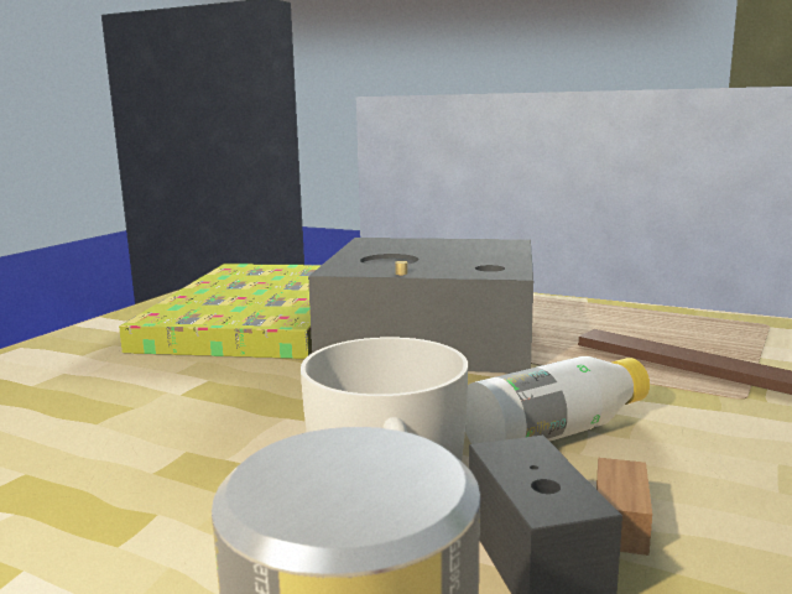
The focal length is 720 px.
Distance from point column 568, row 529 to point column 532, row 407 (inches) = 5.4 inches
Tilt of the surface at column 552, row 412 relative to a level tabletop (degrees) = 77°
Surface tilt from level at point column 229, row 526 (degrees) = 45°
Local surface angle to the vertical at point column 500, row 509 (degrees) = 0°
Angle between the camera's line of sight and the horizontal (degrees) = 15°
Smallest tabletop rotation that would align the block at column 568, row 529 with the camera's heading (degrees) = 13°
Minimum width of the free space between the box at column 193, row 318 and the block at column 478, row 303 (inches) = 0.3 inches
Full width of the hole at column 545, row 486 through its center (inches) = 0.5 inches
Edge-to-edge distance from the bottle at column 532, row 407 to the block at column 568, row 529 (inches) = 1.8 inches
